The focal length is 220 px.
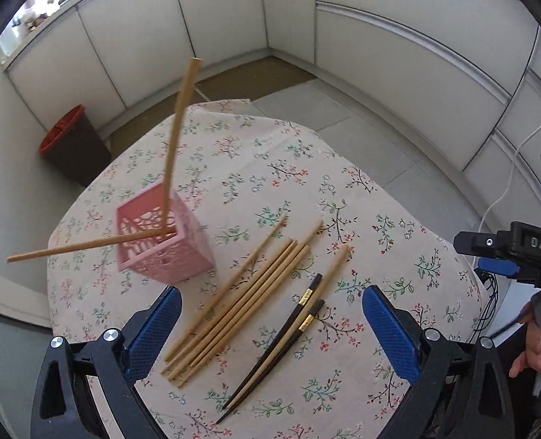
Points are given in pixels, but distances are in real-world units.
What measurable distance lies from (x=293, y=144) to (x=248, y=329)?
27.6 centimetres

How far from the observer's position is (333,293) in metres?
0.238

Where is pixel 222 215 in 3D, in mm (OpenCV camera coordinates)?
(-65, -6, 298)

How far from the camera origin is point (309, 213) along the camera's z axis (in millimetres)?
287

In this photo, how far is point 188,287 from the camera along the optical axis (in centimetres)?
25.7

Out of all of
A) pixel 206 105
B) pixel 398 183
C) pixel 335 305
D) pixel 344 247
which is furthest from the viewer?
pixel 398 183

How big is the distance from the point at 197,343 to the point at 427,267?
0.304 metres

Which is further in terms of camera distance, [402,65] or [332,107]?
[332,107]

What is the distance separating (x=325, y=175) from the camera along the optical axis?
0.311 meters

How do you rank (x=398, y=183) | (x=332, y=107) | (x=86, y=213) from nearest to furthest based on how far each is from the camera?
(x=86, y=213)
(x=398, y=183)
(x=332, y=107)

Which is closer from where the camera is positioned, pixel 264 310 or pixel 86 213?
pixel 264 310

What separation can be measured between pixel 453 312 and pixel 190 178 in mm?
432

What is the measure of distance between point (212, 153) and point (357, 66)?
0.669 meters

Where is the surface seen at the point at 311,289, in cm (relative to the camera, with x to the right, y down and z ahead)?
(4.5, 7.7, 23.8)

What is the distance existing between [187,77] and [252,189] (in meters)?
0.201

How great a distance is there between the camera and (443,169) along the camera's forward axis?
0.591 m

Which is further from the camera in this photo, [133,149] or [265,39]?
[265,39]

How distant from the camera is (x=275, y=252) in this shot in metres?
0.265

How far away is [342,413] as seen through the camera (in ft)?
0.558

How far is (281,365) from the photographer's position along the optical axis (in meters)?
0.207

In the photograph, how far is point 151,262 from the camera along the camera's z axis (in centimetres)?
18.7

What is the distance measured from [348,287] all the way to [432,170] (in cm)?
65.2

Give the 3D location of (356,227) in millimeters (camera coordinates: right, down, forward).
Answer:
(109, 10, 272)
